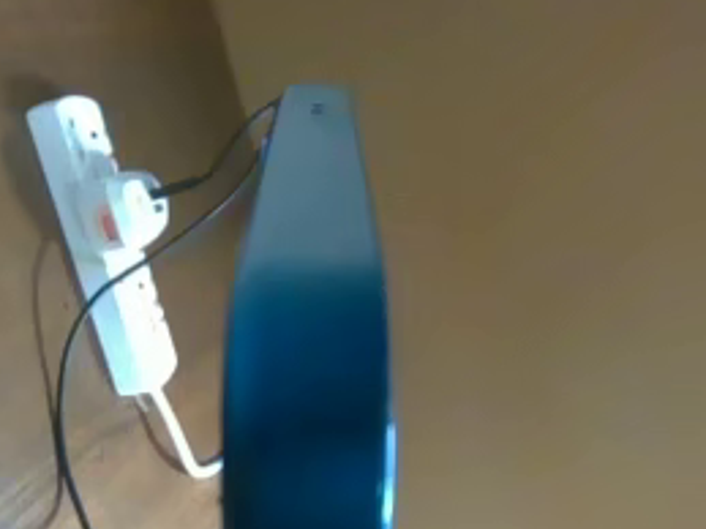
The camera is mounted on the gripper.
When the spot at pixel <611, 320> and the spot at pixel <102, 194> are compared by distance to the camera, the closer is the spot at pixel <102, 194>.
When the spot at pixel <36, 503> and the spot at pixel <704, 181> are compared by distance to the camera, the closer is the spot at pixel <36, 503>.
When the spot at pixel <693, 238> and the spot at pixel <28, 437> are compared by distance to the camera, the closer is the spot at pixel <28, 437>.
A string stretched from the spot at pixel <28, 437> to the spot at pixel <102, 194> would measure 161 mm.
